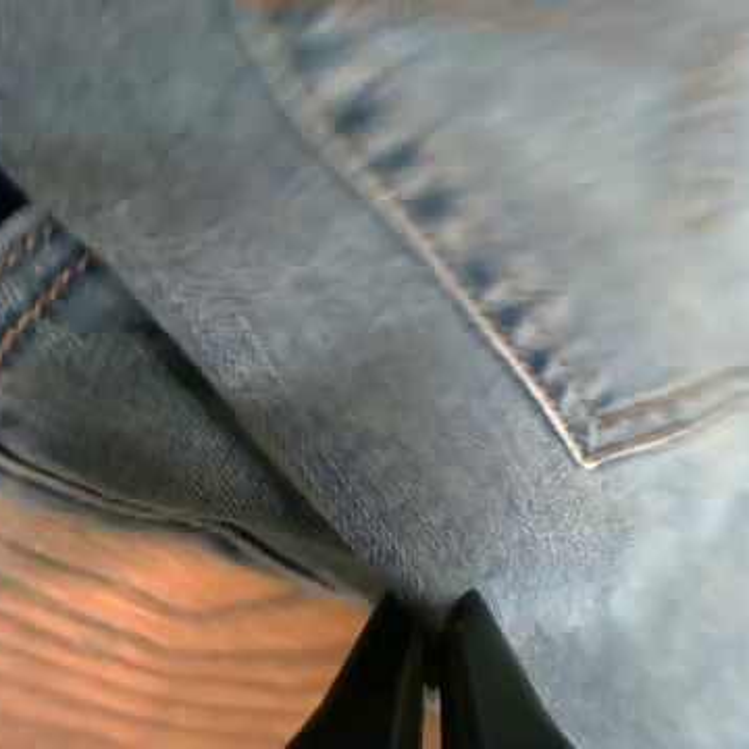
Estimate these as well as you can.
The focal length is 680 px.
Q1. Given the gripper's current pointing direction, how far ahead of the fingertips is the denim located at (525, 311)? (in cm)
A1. 8.2 centimeters

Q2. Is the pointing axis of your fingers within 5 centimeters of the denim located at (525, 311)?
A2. Yes

